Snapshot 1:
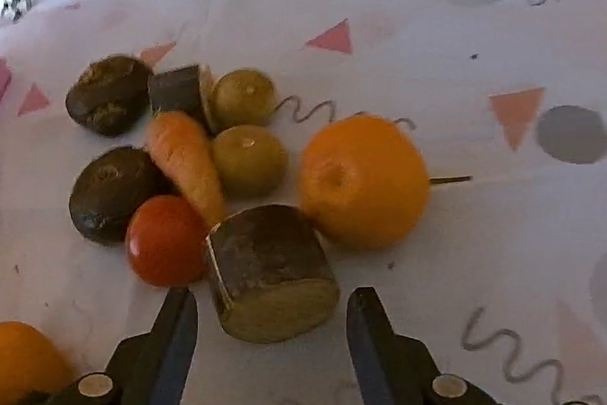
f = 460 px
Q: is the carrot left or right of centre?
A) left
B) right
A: A
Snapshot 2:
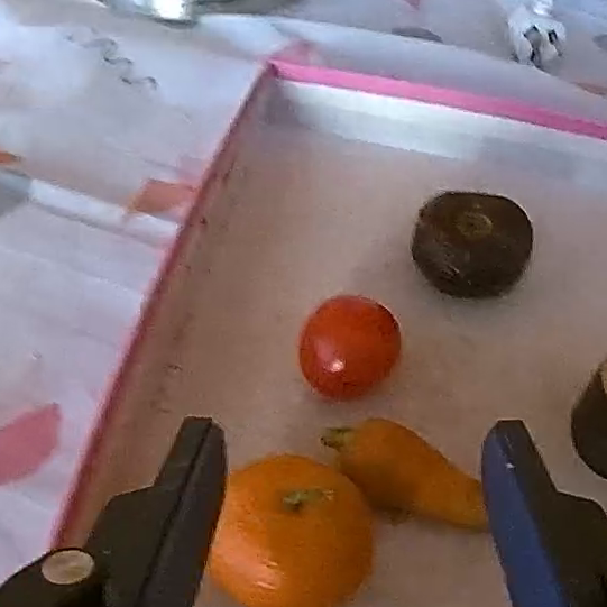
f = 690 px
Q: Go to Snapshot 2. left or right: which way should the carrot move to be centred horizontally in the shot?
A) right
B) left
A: B
